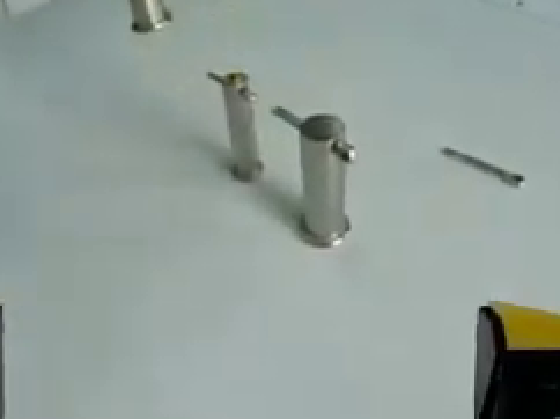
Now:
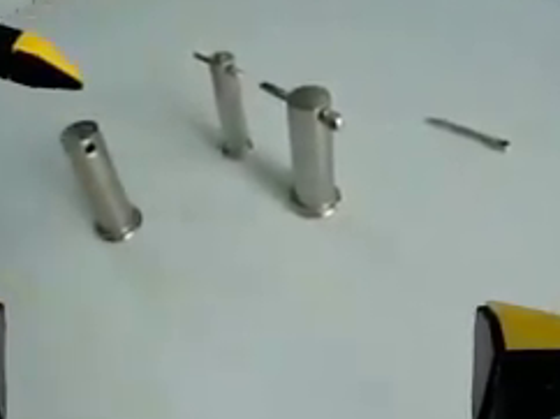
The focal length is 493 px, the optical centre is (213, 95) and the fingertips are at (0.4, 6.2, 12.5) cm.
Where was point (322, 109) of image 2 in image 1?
[336, 141]
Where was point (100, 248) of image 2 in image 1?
[103, 262]
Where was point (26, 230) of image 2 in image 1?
[30, 242]
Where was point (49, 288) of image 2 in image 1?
[50, 297]
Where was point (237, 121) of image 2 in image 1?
[248, 143]
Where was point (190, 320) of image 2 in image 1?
[191, 343]
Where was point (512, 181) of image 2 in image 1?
[525, 214]
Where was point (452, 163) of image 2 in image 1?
[465, 196]
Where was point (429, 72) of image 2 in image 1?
[445, 97]
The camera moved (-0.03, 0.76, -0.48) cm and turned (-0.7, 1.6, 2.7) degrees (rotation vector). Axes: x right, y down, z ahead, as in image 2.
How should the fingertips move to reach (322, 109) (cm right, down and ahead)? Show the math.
In image 1: (336, 141)
Lens distortion: small
Without the rotation = (336, 141) rotated by (0.7, -1.6, -2.7) degrees = (323, 129)
Disparity in y = 129 − 109 = 20 px
Pixels from centre = 129 − 95 = 34 px
Depth = (focal length × move down − pixels from centre × move ahead) ÷ disparity = (493 × 0.76 − 34 × (-0.48)) ÷ 20 = (374.68 − (-16.32)) ÷ 20 = 391 ÷ 20 = 19.6 cm
Right of the camera = (x − centre x) × depth ÷ focal length = (322 − 213) × 19.6 ÷ 493 = 4.3 cm
Down from the camera = (y − centre y) × depth ÷ focal length = (109 − 95) × 19.6 ÷ 493 = 0.6 cm
From the fingertips = (right, down, depth) − fingertips = (4.3, 0.6, 19.6) − (0.4, 6.2, 12.5) = (3.9, -5.6, 7.1) cm
Would the fingertips close on that exact spot? no
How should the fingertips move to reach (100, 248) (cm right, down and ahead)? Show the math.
In image 1: (103, 262)
Lens distortion: too large to triangulate
Estimated depth ≈ 23.9 cm
Right of the camera ≈ -5.8 cm
Down from the camera ≈ 7.9 cm
From the fingertips = (right, down, depth) − fingertips = (-5.8, 7.9, 23.9) − (0.4, 6.2, 12.5) = (-6.2, 1.7, 11.4) cm
Would the fingertips close on that exact spot? no
